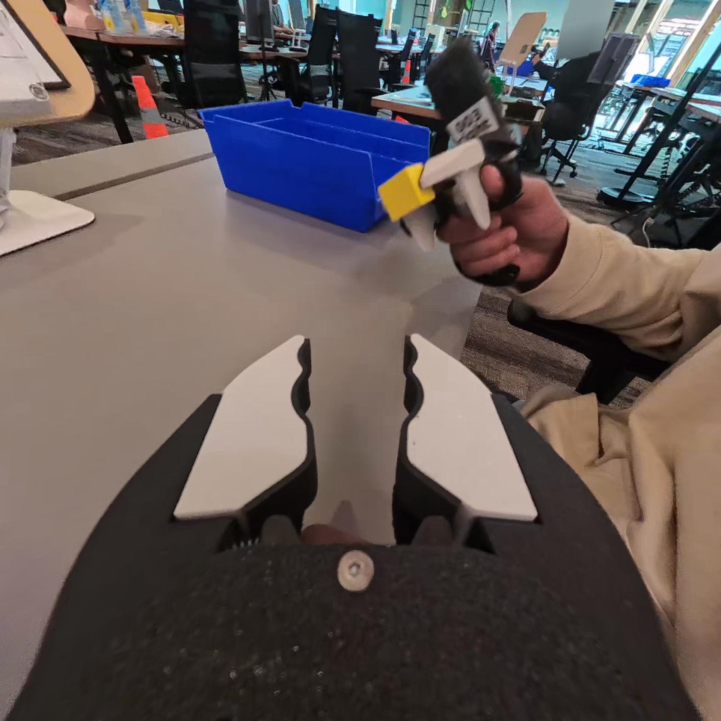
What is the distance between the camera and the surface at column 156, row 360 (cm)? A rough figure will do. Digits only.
25
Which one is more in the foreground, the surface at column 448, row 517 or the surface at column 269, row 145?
surface at column 448, row 517
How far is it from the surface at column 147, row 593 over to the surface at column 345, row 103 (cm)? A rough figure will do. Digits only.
250
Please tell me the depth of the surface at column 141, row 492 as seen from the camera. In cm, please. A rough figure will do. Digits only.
6
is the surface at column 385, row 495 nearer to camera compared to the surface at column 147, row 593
No.
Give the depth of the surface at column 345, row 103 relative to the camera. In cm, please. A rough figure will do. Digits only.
191
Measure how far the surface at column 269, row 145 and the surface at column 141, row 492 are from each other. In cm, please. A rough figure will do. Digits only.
48
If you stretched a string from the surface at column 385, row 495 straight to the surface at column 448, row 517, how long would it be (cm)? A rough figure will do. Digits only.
14
